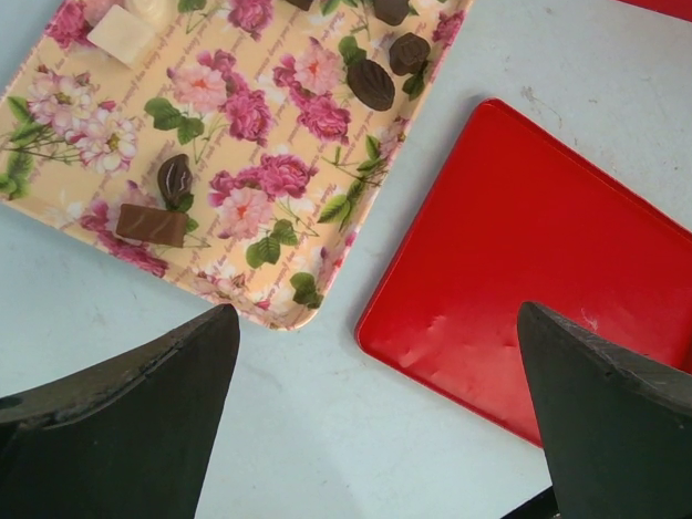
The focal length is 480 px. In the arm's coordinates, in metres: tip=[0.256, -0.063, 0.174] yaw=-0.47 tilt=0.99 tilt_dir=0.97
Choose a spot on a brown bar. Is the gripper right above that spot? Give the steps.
Brown bar: at (151, 225)
Where the gripper would land: (329, 304)
Error right in the picture ≈ -0.107 m
Error up in the picture ≈ 0.047 m
Picture right, in the arm's axes = (cos(yaw), sin(yaw)) = (cos(-0.47), sin(-0.47)) = (0.892, -0.453)
Picture up, in the arm's axes = (-sin(yaw), cos(yaw)) = (0.453, 0.892)
Move = error right * picture right + error up * picture up = -0.107 * (0.892, -0.453) + 0.047 * (0.453, 0.892) = (-0.074, 0.090) m
Goal = tip + move = (0.256, -0.063) + (-0.074, 0.090) = (0.182, 0.027) m
Length of the move = sqrt((-0.074)^2 + 0.090^2) = 0.117 m
Lined up (within 0.02 m)? 0.117 >= 0.02, so no
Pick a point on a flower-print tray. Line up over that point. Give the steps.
Flower-print tray: at (235, 97)
Where the gripper would land: (329, 304)
Error right in the picture ≈ -0.062 m
Error up in the picture ≈ 0.131 m
Picture right, in the arm's axes = (cos(yaw), sin(yaw)) = (cos(-0.47), sin(-0.47)) = (0.892, -0.453)
Picture up, in the arm's axes = (-sin(yaw), cos(yaw)) = (0.453, 0.892)
Move = error right * picture right + error up * picture up = -0.062 * (0.892, -0.453) + 0.131 * (0.453, 0.892) = (0.004, 0.145) m
Goal = tip + move = (0.256, -0.063) + (0.004, 0.145) = (0.260, 0.082) m
Length of the move = sqrt(0.004^2 + 0.145^2) = 0.145 m
Lined up to begin with (within 0.02 m)? 0.145 >= 0.02, so no
